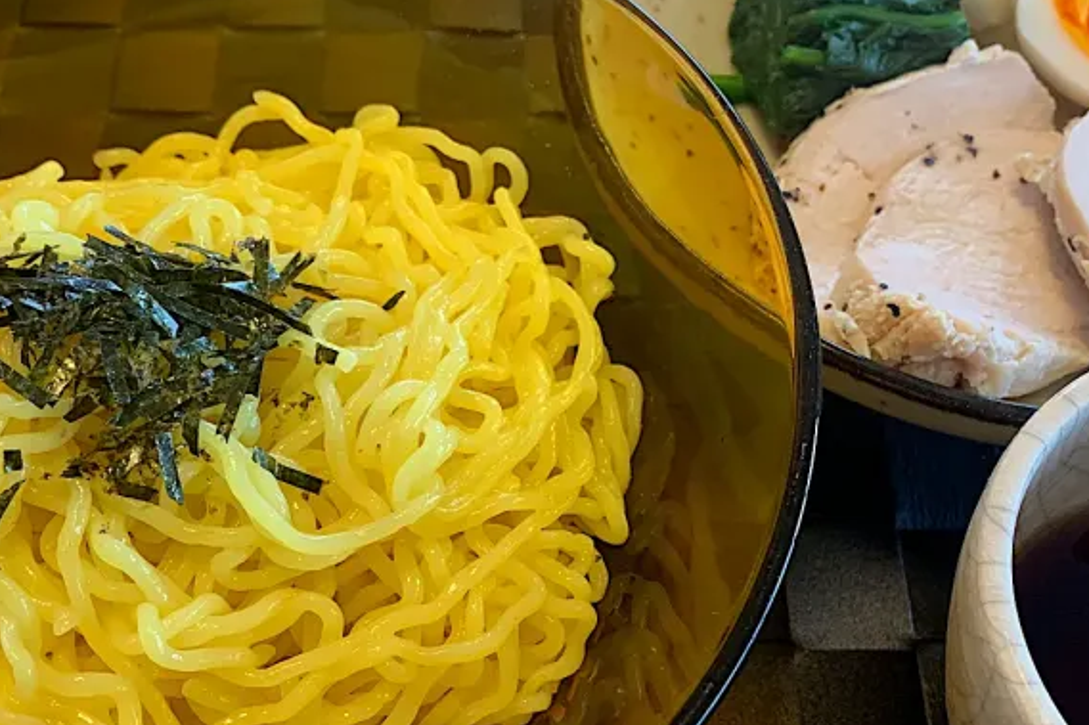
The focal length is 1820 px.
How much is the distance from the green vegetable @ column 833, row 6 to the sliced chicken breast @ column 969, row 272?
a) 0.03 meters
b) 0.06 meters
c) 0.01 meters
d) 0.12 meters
b
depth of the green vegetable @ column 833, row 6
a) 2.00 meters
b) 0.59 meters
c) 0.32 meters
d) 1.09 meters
c
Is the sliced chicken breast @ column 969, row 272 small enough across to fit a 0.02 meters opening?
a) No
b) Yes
a
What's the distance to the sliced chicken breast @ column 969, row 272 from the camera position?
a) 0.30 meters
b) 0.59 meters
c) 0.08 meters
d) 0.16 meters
a
